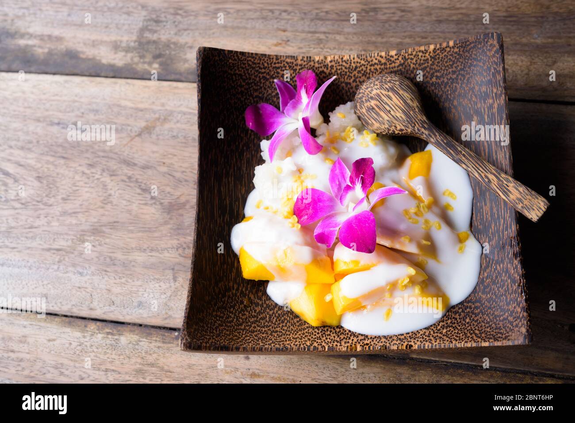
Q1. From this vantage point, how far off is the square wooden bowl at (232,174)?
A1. roughly 51 cm

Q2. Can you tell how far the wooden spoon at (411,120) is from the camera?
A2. roughly 48 cm

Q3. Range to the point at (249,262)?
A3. roughly 47 cm

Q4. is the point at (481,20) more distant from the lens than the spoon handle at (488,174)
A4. yes

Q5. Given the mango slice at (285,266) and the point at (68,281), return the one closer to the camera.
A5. the mango slice at (285,266)

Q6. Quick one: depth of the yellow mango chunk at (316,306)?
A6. roughly 46 cm

